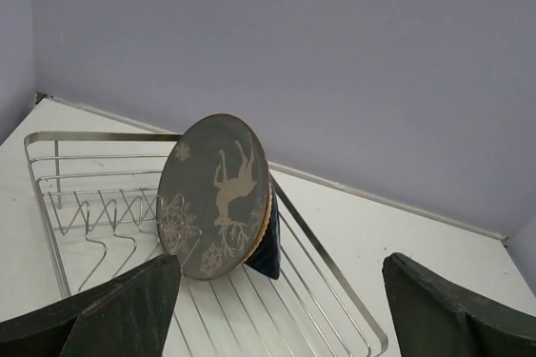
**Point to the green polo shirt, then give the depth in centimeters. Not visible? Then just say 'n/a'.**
n/a

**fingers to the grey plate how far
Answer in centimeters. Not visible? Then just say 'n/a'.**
34.0 cm

